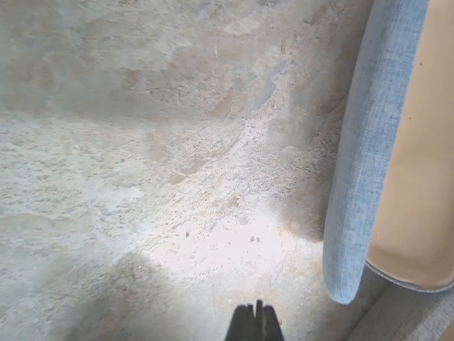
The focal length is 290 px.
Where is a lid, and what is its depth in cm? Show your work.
Location: (379, 85)
Opposite edges: (347, 103), (400, 117)
Size in the image = sqrt((400 - 347)^2 + (117 - 103)^2) = 55 px
True size: about 2.2 cm
Depth = focal length * true size / size in the image = 290 * 2.2 / 55 = 11.6 cm
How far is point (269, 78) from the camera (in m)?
0.147
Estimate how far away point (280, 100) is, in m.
0.152
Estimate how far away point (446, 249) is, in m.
0.178
